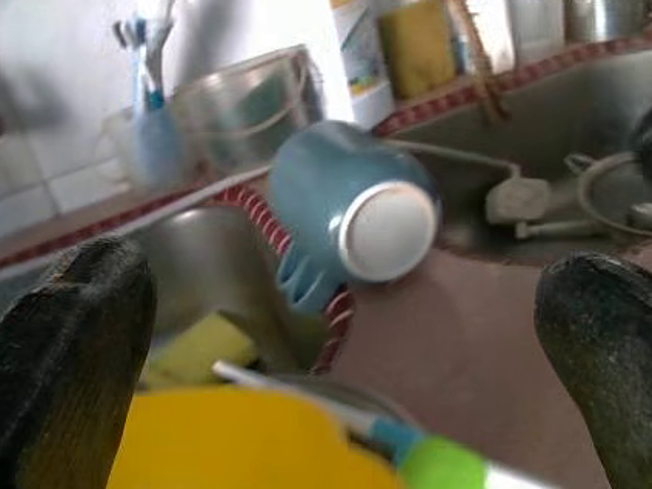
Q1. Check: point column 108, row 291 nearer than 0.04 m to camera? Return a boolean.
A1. false

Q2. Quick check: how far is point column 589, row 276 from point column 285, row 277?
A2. Roughly 0.301 m in a straight line.

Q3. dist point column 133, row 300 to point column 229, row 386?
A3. Best guess: 0.124 m.

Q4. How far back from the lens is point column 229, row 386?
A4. It's about 0.209 m away.

